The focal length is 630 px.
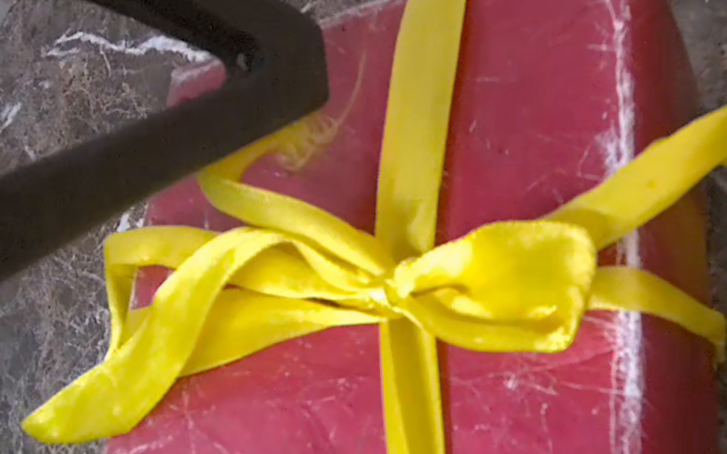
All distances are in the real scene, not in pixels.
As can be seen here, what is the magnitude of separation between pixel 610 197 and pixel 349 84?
0.234 ft

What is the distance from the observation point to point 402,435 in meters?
0.106

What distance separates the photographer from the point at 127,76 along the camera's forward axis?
379mm

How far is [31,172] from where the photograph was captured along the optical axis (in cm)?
9.7

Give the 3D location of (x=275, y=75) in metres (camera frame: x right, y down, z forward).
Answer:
(-0.014, -0.025, 0.128)

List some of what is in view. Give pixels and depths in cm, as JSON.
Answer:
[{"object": "tied yellow ribbon bow", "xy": [448, 287], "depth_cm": 10.8}, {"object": "dark red gift box", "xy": [404, 423], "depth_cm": 10.7}]

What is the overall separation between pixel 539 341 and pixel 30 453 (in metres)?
0.293

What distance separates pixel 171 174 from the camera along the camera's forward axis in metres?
0.112

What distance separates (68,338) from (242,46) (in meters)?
0.247

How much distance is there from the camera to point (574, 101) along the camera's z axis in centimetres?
11.5

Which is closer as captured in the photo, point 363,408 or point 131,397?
point 363,408

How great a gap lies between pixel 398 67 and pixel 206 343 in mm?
68

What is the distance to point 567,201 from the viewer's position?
0.109 m

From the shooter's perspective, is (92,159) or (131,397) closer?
(92,159)

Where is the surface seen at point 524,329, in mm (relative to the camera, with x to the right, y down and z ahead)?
(27, 16, 100)

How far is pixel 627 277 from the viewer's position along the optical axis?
96 millimetres

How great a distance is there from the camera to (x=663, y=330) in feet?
0.327

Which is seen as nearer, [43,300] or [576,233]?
[576,233]
